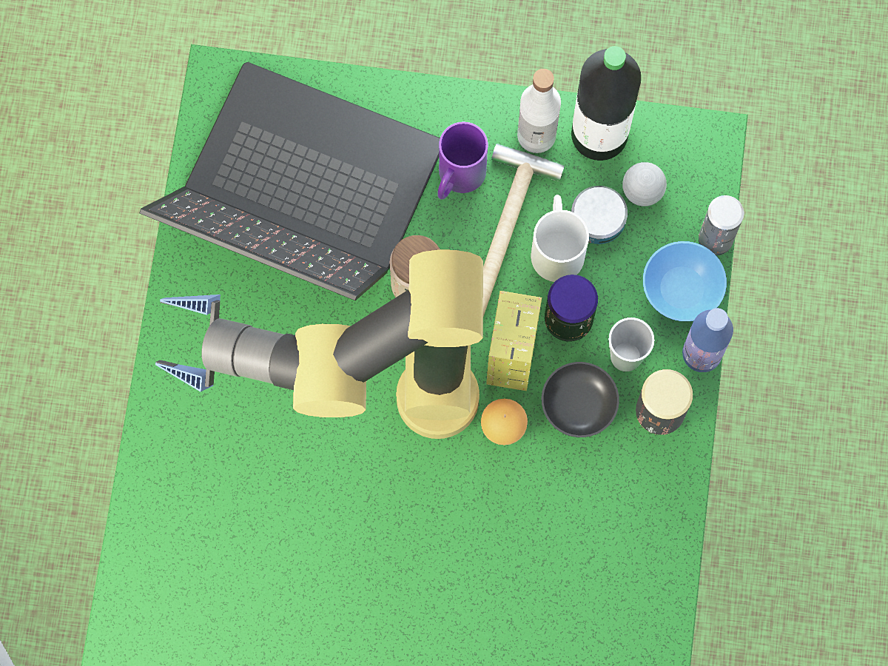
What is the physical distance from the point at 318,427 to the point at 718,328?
0.615 m

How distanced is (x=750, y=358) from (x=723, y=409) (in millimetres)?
115

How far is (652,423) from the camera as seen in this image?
3304mm

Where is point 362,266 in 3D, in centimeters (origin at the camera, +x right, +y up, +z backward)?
(-12.2, 9.9, -337.0)

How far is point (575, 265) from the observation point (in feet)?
11.027

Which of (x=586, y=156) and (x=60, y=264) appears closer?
(x=586, y=156)

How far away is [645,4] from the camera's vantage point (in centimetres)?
451.4

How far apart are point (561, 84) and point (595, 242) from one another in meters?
1.099

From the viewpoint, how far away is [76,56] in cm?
447.9

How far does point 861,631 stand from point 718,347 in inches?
44.49

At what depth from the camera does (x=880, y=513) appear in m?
4.237

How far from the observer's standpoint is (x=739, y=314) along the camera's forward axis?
4.340 meters

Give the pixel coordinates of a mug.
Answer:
[462, 158]

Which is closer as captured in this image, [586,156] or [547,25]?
[586,156]

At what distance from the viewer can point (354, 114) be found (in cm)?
348.1

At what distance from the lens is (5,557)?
4.209 metres

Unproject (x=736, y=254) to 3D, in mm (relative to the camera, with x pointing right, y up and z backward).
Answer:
(567, 151, -4373)

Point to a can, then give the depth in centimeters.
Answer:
(664,402), 325.9 centimeters
